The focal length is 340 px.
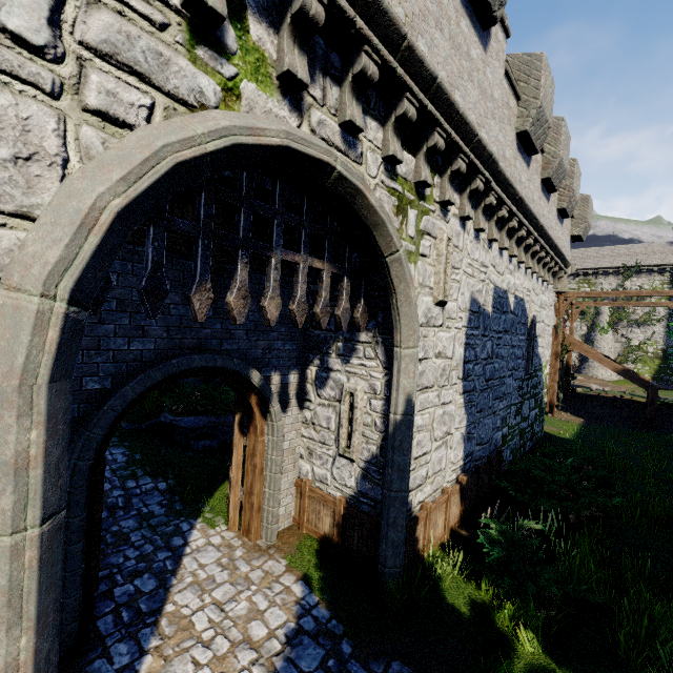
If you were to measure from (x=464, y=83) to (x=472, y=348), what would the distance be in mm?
5600

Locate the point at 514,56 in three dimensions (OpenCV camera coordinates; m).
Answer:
(4.49, -7.05, 8.47)

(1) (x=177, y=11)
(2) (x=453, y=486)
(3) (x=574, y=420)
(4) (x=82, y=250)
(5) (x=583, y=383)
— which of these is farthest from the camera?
(5) (x=583, y=383)

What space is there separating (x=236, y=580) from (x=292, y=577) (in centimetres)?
99

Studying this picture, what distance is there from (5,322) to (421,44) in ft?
19.2

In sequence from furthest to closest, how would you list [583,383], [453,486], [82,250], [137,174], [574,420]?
[583,383] → [574,420] → [453,486] → [137,174] → [82,250]

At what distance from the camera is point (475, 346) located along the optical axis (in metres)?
8.77

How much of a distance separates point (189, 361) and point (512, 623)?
6424mm

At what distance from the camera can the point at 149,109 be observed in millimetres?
2715

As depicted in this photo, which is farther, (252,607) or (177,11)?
(252,607)

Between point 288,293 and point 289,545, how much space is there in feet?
17.2

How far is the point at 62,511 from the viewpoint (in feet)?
7.85

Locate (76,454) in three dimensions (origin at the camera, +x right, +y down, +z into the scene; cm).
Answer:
(-342, 156, 443)

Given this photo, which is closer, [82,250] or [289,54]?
[82,250]

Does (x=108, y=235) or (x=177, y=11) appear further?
(x=177, y=11)

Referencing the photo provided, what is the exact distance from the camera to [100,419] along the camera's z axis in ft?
15.0

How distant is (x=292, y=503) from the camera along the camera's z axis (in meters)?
7.69

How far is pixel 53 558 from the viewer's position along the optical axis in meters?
2.33

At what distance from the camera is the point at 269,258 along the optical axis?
4.50 metres

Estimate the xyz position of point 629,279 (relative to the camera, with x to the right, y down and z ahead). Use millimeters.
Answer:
(35166, -6882, 40406)

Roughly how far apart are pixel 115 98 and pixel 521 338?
12898 millimetres

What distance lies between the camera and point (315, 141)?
3799 millimetres

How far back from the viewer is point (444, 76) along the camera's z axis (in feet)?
17.6
